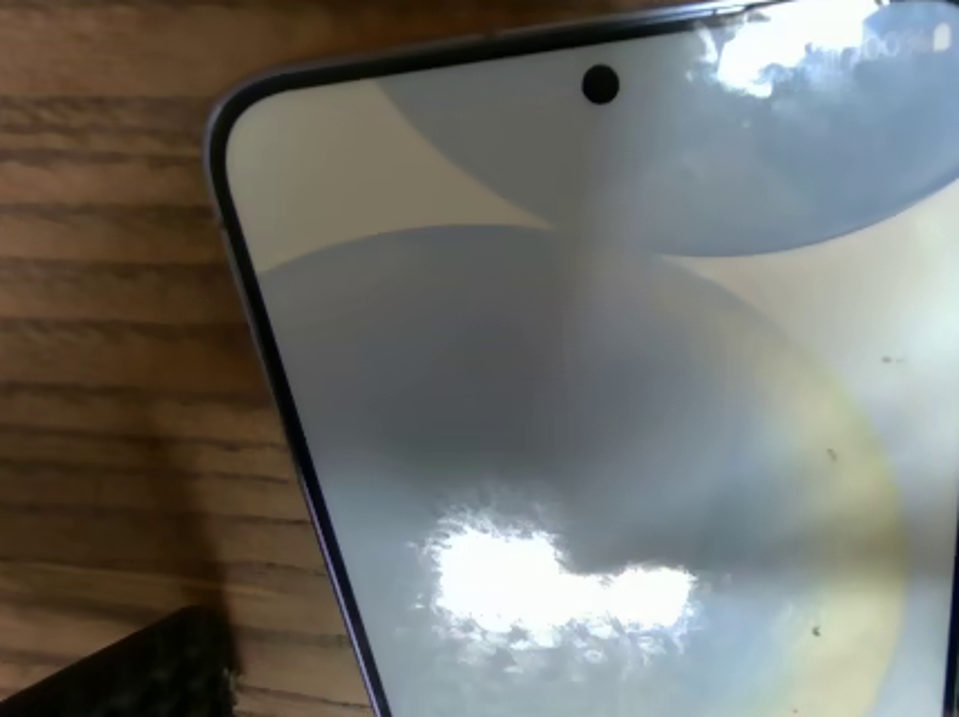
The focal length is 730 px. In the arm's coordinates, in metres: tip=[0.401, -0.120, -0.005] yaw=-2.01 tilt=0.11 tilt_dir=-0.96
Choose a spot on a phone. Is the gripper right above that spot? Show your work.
Phone: pixel (611, 237)
Spot straight below the gripper: (569, 644)
Offset right in the image: about 0.003 m
Offset up in the image: about 0.055 m
Image right, in the arm's axes = (cos(yaw), sin(yaw)) = (cos(-2.01), sin(-2.01)) = (-0.425, -0.905)
Image up, in the arm's axes = (-sin(yaw), cos(yaw)) = (0.905, -0.425)
Move = offset right * image right + offset up * image up = 0.003 * (-0.425, -0.905) + 0.055 * (0.905, -0.425) = (0.049, -0.026) m
Goal = tip + move = (0.401, -0.120) + (0.049, -0.026) = (0.450, -0.146) m
Distance to move = sqrt(0.049^2 + (-0.026)^2) = 0.055 m
Lined up (within 0.02 m)? 0.055 >= 0.02, so no
